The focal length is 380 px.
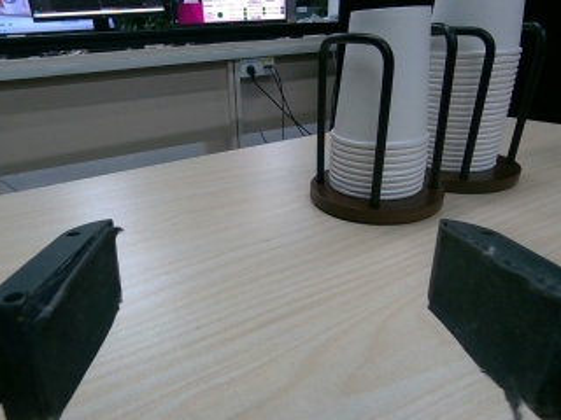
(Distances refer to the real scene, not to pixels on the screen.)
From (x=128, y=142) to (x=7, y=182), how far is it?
18.41 inches

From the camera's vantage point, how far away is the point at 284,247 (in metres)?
0.260

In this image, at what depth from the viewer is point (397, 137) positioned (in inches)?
10.94

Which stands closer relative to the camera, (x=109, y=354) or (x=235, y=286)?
(x=109, y=354)

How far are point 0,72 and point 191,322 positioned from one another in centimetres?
141.2

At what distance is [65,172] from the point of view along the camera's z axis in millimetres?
1406

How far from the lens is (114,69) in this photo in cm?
132.6

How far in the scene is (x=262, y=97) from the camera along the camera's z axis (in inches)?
67.11

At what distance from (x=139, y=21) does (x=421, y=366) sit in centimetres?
190.7

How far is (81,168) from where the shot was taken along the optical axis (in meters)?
1.427

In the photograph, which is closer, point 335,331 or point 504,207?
point 335,331

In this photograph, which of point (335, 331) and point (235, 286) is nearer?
point (335, 331)

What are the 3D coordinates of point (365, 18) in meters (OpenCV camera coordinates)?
(0.057, -0.130, 0.263)

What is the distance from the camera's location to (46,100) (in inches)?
50.63

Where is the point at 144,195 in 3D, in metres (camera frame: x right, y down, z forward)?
(-0.128, -0.014, 0.348)

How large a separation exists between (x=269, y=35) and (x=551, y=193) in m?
1.017

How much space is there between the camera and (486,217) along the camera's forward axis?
0.972 feet

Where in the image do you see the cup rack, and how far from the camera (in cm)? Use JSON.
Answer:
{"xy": [404, 210], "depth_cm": 28.4}
